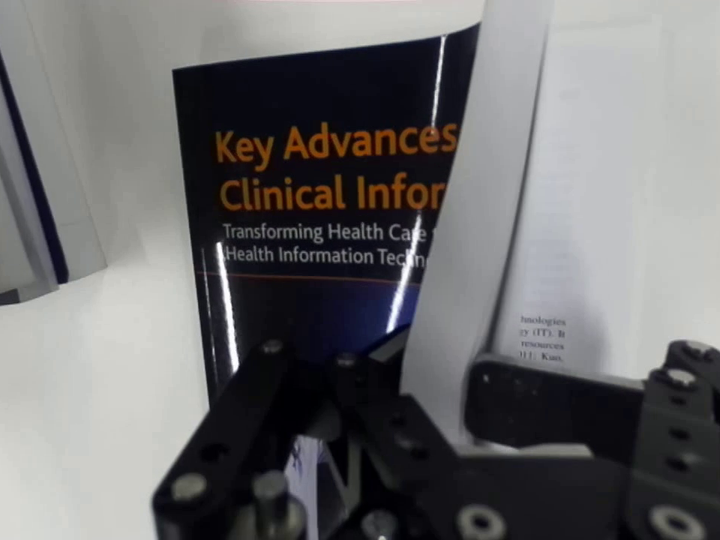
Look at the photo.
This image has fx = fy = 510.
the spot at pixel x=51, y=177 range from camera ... 0.207 meters
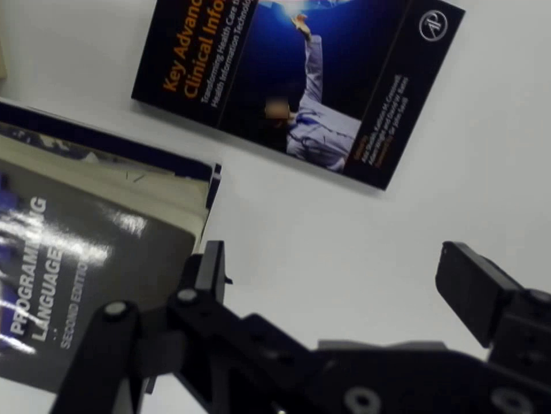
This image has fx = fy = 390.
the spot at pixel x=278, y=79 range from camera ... 0.320 meters
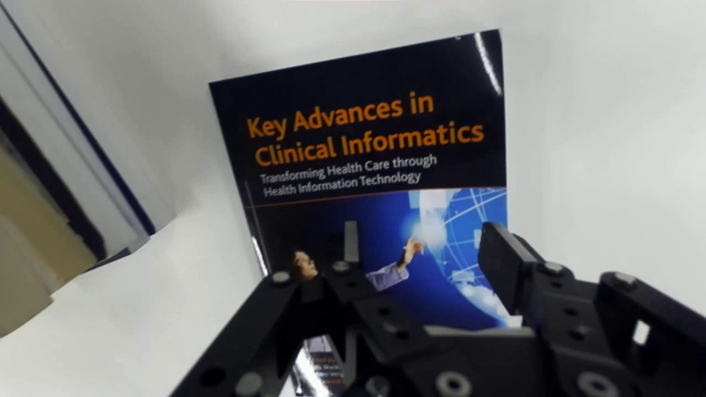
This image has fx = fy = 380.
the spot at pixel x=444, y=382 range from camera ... 0.071 meters
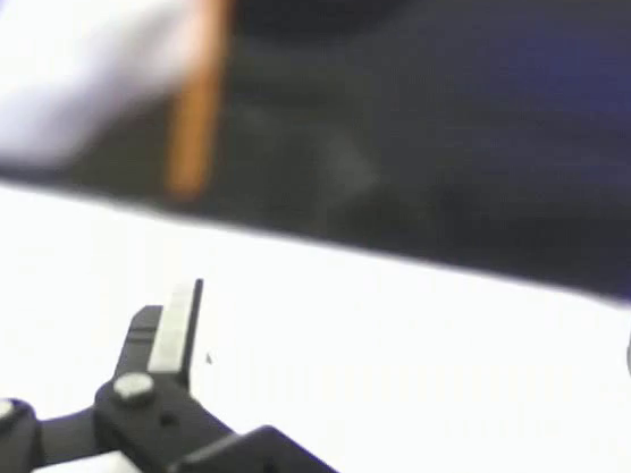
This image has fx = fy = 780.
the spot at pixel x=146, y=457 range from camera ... 0.100 meters
